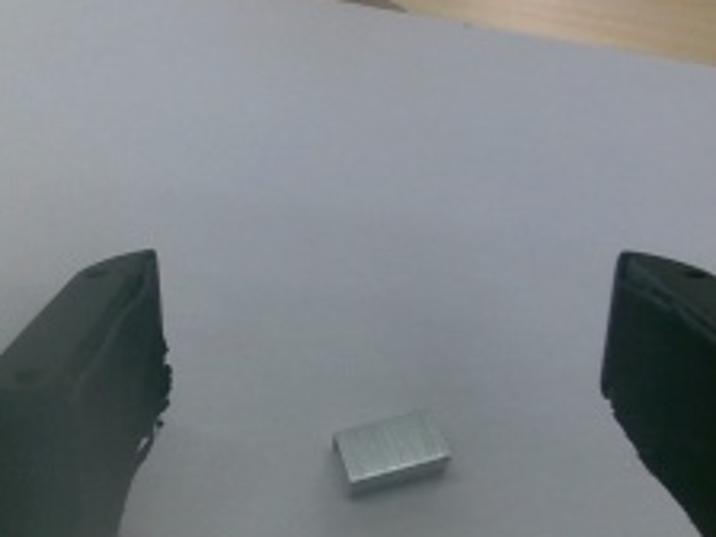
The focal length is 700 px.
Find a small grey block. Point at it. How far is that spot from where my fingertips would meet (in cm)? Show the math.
Where the fingertips would meet: at (376, 292), depth ≈ 11.2 cm
Small grey block: at (394, 452), depth ≈ 15.6 cm
Forward = object depth - fingertip depth = 15.6 - 11.2 = 4.4 cm
Right of the fingertips ≈ 0.8 cm
Down from the fingertips ≈ 3.8 cm
Distance = sqrt(forward^2 + right^2 + down^2) = sqrt(4.4^2 + 0.8^2 + 3.8^2) = 5.9 cm
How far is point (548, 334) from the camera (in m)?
0.19
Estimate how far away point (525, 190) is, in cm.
22.1
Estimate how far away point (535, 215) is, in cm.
21.3
